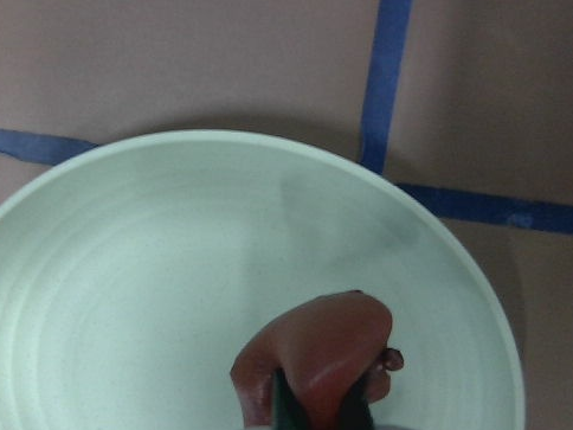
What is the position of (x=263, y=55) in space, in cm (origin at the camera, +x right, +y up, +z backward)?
(-0.7, 5.2, -17.7)

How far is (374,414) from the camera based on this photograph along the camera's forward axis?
0.205 metres

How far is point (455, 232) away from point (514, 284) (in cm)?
2.9

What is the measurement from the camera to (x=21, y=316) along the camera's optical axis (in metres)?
0.191

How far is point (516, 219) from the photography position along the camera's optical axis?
0.189 m

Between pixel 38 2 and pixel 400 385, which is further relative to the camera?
pixel 400 385

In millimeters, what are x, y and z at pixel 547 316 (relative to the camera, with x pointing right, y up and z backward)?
(93, -36, -198)

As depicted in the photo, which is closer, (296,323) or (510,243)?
(296,323)

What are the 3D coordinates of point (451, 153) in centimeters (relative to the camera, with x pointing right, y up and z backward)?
(5.5, 2.0, -18.4)

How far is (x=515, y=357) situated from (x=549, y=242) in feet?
0.143

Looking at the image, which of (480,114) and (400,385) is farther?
(400,385)

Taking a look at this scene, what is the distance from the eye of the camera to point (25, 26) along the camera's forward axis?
0.177 metres

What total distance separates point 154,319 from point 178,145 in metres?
0.072

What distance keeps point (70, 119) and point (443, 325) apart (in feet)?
0.470

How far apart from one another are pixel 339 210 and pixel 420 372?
0.068 meters

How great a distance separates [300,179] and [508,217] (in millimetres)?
75

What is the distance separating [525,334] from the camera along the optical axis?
0.200m

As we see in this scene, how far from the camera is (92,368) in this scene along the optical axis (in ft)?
0.662

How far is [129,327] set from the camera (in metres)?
0.197

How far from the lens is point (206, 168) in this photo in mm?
171

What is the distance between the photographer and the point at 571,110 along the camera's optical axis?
17.9 centimetres
